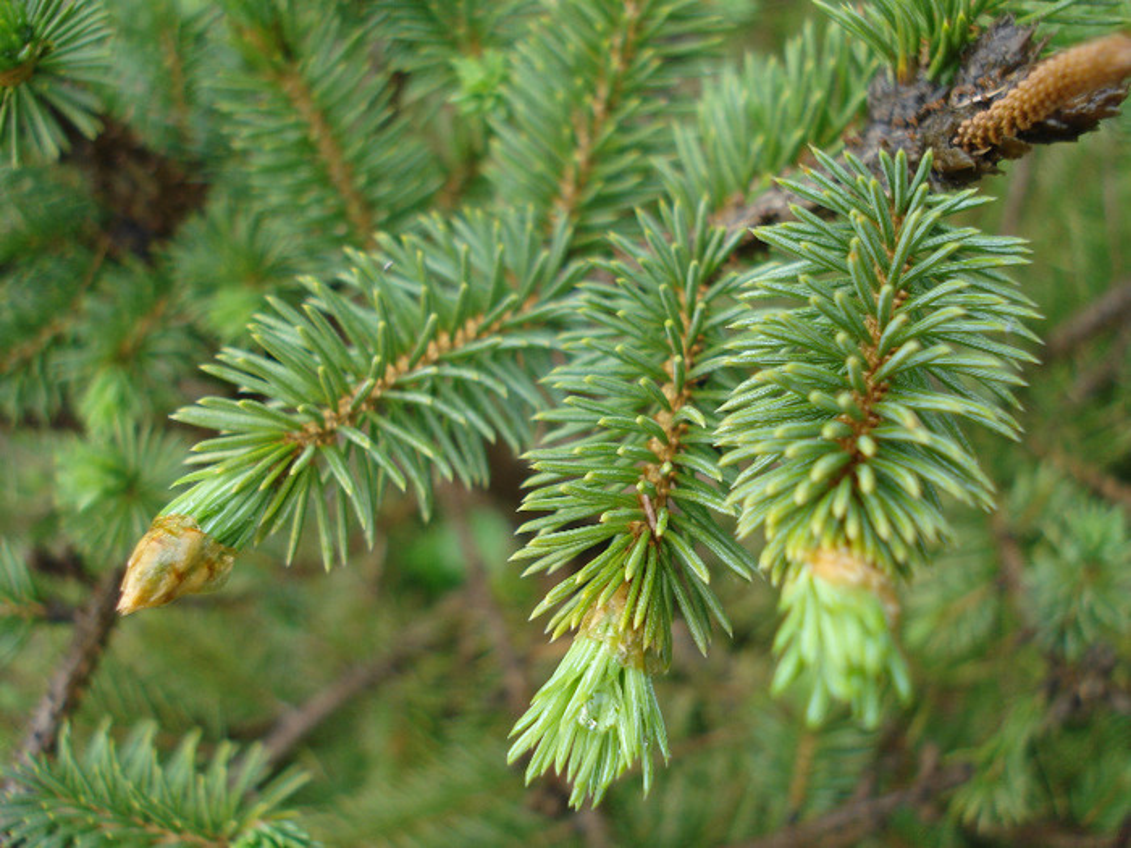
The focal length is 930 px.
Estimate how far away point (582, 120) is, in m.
0.136
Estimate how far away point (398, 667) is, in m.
0.207
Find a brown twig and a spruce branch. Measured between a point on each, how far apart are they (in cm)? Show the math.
Brown twig: pixel (487, 601), depth: about 20.0 cm
Spruce branch: pixel (630, 498), depth: about 10.6 cm
Offset in the image plane: about 3.9 cm
Depth offset = 20.0 - 10.6 = 9.4 cm
Distance = sqrt(offset in the image plane^2 + depth offset^2) = sqrt(3.9^2 + 9.4^2) = 10.2 cm
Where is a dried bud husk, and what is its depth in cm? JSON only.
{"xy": [173, 564], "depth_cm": 10.2}
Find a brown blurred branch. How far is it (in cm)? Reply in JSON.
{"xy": [356, 684], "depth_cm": 20.3}
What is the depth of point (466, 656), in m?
0.211
